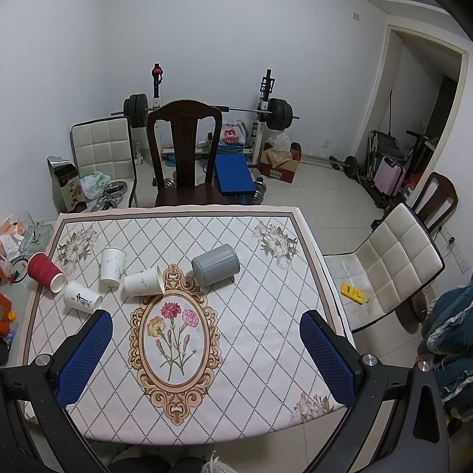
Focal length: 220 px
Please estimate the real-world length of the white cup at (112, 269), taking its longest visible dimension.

10.7 cm.

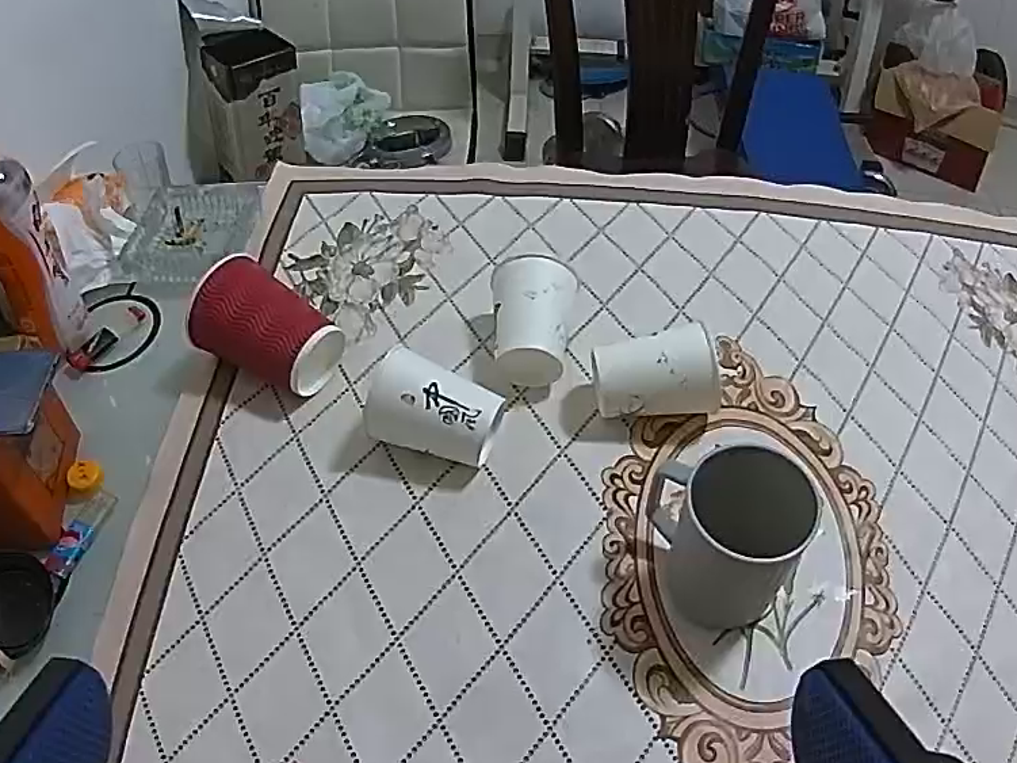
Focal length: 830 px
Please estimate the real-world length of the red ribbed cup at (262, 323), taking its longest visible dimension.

12.7 cm.

